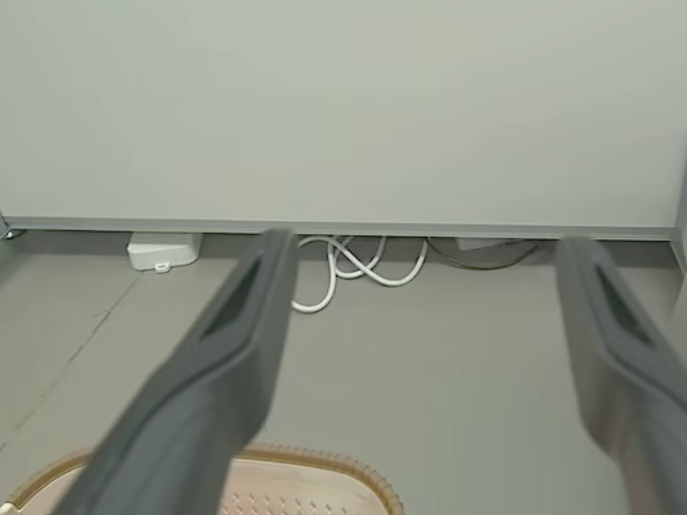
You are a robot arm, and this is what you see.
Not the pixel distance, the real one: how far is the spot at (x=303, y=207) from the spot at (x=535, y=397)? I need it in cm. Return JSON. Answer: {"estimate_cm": 37.7}
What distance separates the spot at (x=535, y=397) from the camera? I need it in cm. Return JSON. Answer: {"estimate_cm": 69.7}
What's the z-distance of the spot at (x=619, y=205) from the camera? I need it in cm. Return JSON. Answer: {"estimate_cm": 76.2}
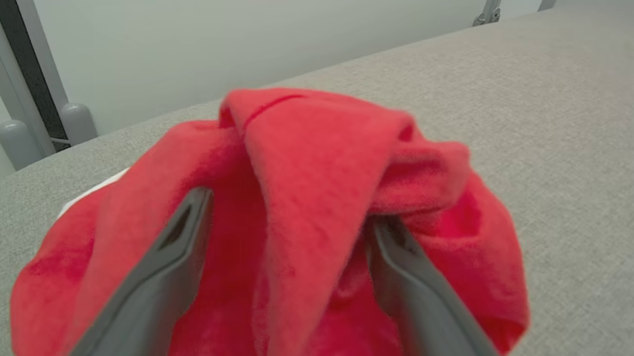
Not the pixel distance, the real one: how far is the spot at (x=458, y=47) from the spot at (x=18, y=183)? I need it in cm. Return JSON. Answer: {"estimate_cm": 45.8}
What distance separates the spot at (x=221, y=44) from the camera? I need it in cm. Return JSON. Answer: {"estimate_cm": 61.2}
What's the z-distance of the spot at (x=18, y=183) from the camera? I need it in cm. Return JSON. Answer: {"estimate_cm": 25.5}
